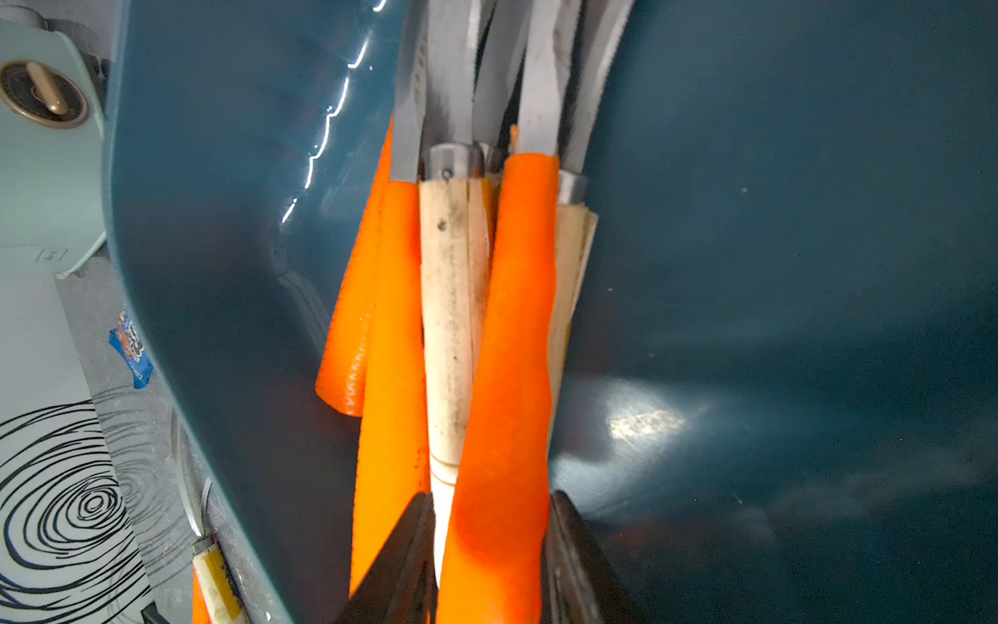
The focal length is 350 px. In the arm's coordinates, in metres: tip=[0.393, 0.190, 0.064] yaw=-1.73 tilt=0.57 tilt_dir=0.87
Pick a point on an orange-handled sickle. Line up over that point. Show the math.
Orange-handled sickle: pixel (490, 583)
Going straight down, the gripper lands at: (492, 510)
Error right in the image ≈ 0.006 m
Error up in the image ≈ -0.006 m
Image right, in the arm's axes = (cos(yaw), sin(yaw)) = (cos(-1.73), sin(-1.73)) = (-0.159, -0.987)
Image up, in the arm's axes = (-sin(yaw), cos(yaw)) = (0.987, -0.159)
Move = error right × image right + error up × image up = 0.006 × (-0.159, -0.987) + (-0.006) × (0.987, -0.159) = (-0.007, -0.005) m
Goal = tip + move = (0.393, 0.190) + (-0.007, -0.005) = (0.386, 0.185) m
Distance to move = √((-0.007)² + (-0.005)²) = 0.009 m
Lined up already (within 0.02 m)? 0.009 < 0.02, so yes
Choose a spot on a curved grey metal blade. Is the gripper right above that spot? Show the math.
Curved grey metal blade: pixel (549, 72)
Going straight down, the gripper lands at: (492, 510)
Error right in the image ≈ 0.006 m
Error up in the image ≈ 0.106 m
Image right, in the arm's axes = (cos(yaw), sin(yaw)) = (cos(-1.73), sin(-1.73)) = (-0.159, -0.987)
Image up, in the arm's axes = (-sin(yaw), cos(yaw)) = (0.987, -0.159)
Move = error right × image right + error up × image up = 0.006 × (-0.159, -0.987) + 0.106 × (0.987, -0.159) = (0.104, -0.023) m
Goal = tip + move = (0.393, 0.190) + (0.104, -0.023) = (0.497, 0.167) m
Distance to move = √(0.104² + (-0.023)²) = 0.107 m
Lined up (within 0.02 m)? 0.107 ≥ 0.02, so no
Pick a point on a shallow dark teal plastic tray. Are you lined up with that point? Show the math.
Shallow dark teal plastic tray: pixel (774, 460)
Going straight down, the gripper lands at: (492, 510)
Error right in the image ≈ 0.067 m
Error up in the image ≈ 0.009 m
Image right, in the arm's axes = (cos(yaw), sin(yaw)) = (cos(-1.73), sin(-1.73)) = (-0.159, -0.987)
Image up, in the arm's axes = (-sin(yaw), cos(yaw)) = (0.987, -0.159)
Move = error right × image right + error up × image up = 0.067 × (-0.159, -0.987) + 0.009 × (0.987, -0.159) = (-0.002, -0.068) m
Goal = tip + move = (0.393, 0.190) + (-0.002, -0.068) = (0.391, 0.122) m
Distance to move = √((-0.002)² + (-0.068)²) = 0.068 m
Lined up (within 0.02 m)? 0.068 ≥ 0.02, so no
